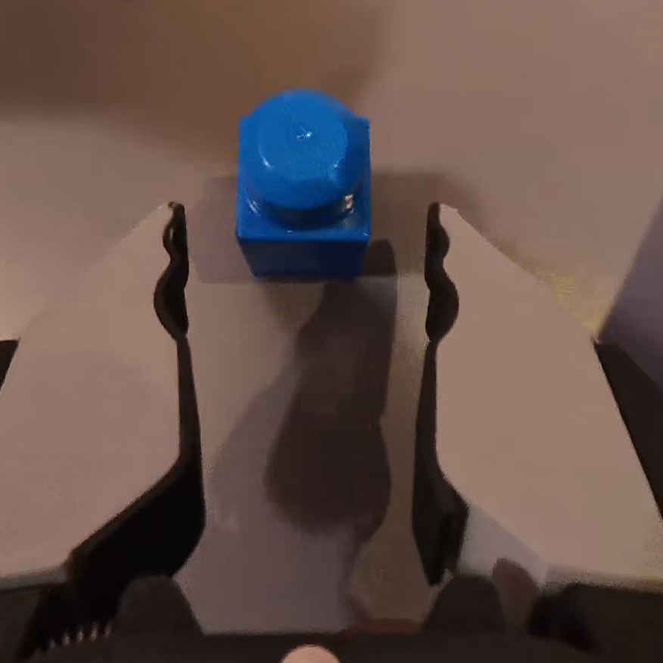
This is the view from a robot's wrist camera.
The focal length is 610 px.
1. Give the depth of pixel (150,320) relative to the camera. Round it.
0.09 meters
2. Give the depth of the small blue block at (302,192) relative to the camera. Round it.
0.12 meters
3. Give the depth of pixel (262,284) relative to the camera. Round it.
0.17 meters
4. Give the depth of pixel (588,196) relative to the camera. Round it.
0.18 meters
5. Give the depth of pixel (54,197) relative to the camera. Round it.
0.17 meters
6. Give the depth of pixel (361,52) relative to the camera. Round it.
0.18 meters
